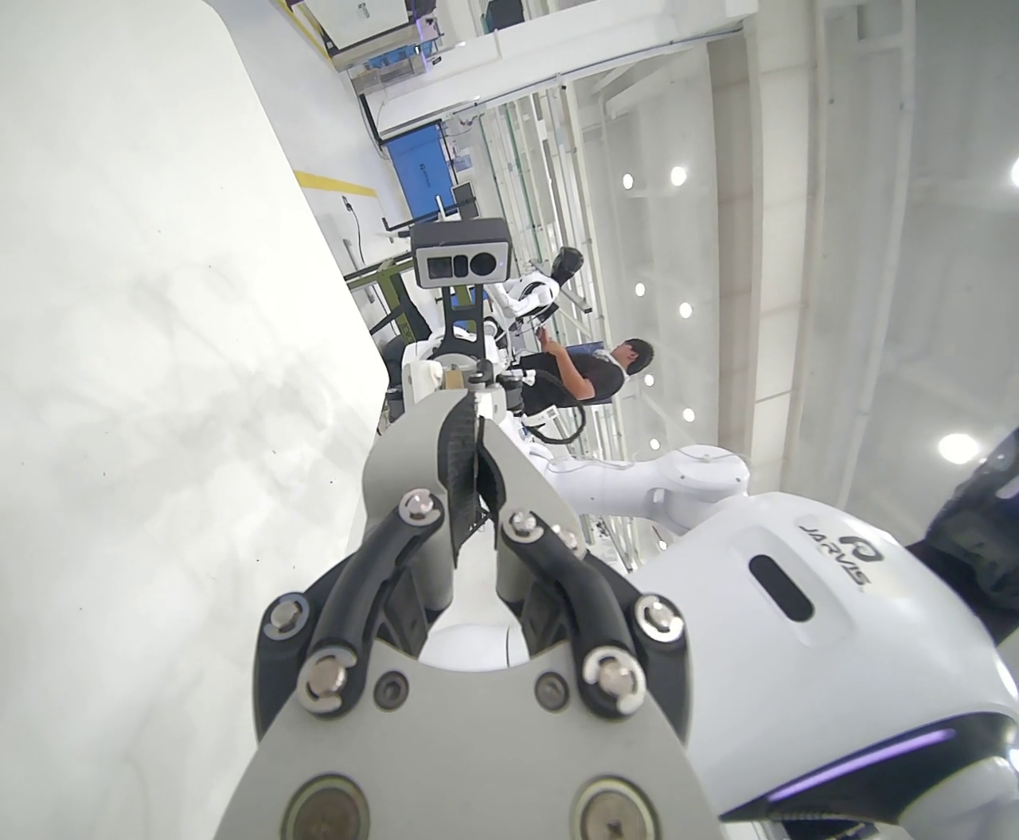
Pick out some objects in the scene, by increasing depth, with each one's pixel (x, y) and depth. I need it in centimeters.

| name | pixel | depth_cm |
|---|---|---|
| white humanoid robot | [653, 803] | 4.6 |
| white humanoid robot | [535, 293] | 255.7 |

